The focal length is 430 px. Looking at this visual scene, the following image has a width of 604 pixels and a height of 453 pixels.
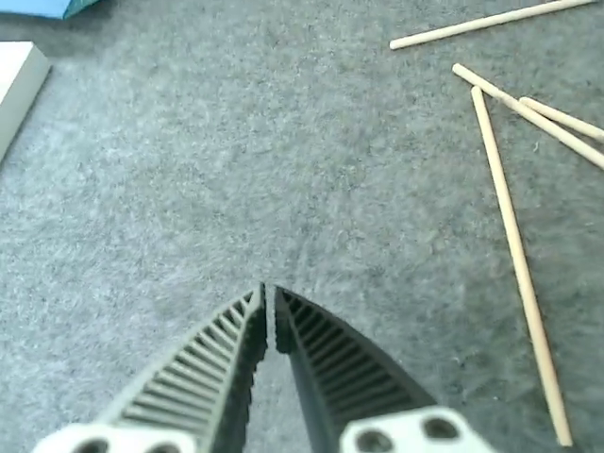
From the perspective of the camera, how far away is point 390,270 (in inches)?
8.59

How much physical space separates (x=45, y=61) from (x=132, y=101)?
0.089 metres

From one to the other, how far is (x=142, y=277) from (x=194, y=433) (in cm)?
18.1

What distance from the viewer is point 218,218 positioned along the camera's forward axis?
25.0cm

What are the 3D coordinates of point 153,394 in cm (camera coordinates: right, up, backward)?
(-2.9, -3.3, -8.5)

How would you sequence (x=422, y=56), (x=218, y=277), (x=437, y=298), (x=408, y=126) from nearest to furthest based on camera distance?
(x=437, y=298) < (x=218, y=277) < (x=408, y=126) < (x=422, y=56)

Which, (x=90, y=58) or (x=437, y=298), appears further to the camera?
(x=90, y=58)

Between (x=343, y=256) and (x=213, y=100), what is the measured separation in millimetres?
145

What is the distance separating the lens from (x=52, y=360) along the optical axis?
0.229 meters

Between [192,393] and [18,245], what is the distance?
237 millimetres

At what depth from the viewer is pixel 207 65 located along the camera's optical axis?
30.6cm

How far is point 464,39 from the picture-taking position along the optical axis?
277mm

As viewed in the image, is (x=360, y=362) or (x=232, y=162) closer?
(x=360, y=362)

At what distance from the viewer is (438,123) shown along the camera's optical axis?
25.2 cm

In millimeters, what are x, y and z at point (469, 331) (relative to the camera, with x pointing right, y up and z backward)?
(79, -48, -200)

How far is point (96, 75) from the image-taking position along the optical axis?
12.67 inches

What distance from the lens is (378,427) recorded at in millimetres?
71

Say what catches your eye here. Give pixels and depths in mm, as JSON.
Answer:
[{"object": "long chopstick", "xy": [518, 265], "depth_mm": 207}]
